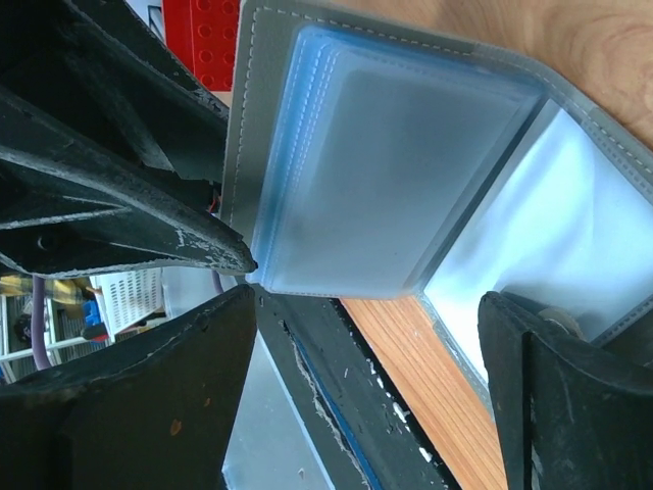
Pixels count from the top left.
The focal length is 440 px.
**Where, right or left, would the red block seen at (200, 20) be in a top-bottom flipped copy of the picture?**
left

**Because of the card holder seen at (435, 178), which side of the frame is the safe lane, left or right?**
left

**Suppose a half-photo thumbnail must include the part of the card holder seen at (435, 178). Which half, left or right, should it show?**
right

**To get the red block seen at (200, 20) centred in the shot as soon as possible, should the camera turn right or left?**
left

